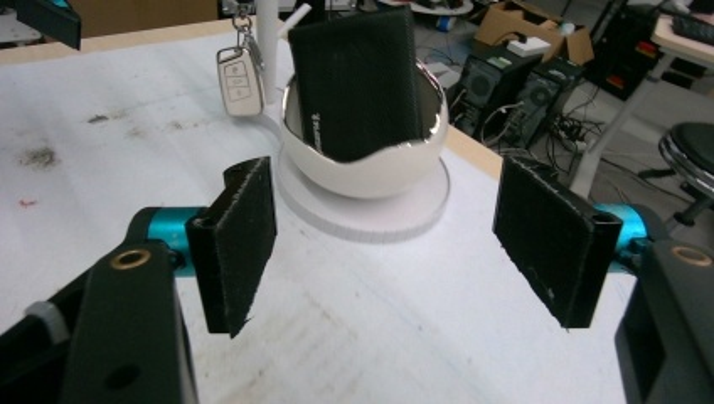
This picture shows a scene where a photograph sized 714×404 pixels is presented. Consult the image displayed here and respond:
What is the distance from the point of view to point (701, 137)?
2.726 feet

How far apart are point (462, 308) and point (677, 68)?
268.3 cm

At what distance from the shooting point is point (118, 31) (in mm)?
1593

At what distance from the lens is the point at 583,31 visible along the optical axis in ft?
7.068

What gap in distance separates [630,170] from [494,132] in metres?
0.665

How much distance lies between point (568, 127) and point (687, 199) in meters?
0.568

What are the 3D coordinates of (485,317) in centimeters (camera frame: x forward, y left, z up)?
(27.0, -9.6, -8.6)

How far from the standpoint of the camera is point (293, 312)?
0.248 meters

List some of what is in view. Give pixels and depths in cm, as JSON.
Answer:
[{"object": "wallet", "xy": [359, 79], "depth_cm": 27.5}]

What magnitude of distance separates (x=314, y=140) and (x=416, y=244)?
0.121 m

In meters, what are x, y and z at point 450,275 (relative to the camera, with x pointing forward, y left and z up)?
(0.292, -0.075, -0.059)

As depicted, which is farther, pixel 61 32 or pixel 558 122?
pixel 558 122

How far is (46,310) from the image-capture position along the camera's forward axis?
2.43 inches

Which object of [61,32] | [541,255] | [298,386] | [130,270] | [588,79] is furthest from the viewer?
[588,79]

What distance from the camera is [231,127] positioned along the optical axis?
381 mm

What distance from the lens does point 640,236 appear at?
2.96 inches

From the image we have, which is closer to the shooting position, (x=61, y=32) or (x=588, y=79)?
(x=61, y=32)

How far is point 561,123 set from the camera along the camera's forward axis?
1751 mm
